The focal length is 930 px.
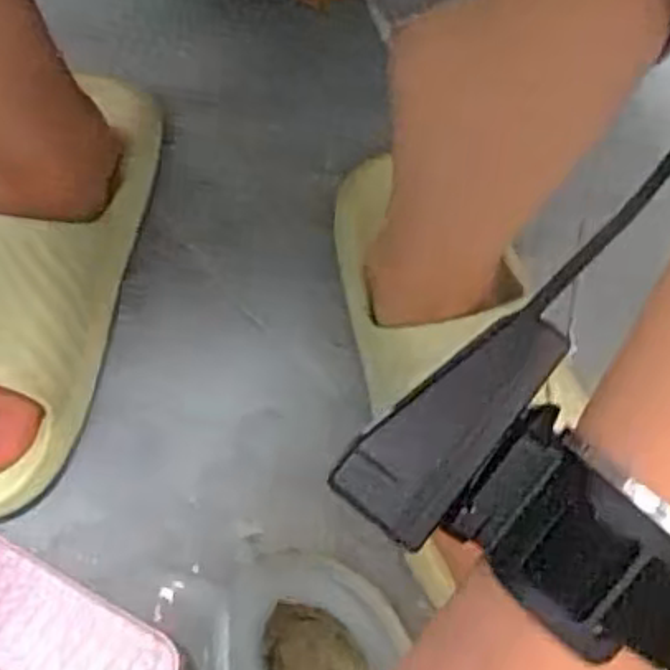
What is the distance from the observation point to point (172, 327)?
52.1 cm

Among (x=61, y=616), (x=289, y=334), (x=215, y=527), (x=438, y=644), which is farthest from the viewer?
(x=289, y=334)

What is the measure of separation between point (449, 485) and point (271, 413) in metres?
0.27

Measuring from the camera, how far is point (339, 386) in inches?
20.01

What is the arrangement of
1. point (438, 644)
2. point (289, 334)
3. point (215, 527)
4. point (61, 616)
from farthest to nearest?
point (289, 334) > point (215, 527) > point (61, 616) > point (438, 644)

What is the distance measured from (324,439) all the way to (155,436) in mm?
88

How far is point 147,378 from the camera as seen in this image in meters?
0.51

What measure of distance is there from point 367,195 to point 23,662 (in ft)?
0.96

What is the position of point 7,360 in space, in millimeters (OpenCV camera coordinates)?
(-156, 13, 456)

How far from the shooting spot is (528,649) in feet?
0.71

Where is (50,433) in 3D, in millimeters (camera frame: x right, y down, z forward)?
(-141, 49, 471)

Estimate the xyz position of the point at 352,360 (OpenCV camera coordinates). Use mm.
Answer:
(10, 15, 516)

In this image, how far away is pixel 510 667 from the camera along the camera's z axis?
21.6 centimetres

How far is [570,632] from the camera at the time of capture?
0.688ft

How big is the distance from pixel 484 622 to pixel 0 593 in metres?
0.28

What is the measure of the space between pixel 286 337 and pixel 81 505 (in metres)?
0.14

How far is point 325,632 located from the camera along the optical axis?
413 millimetres

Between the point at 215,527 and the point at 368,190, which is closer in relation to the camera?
the point at 215,527

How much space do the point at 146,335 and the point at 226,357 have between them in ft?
0.15

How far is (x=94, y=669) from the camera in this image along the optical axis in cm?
40.5

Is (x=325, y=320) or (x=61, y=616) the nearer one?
(x=61, y=616)

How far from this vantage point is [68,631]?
0.41 metres

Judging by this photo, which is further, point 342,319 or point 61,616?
point 342,319
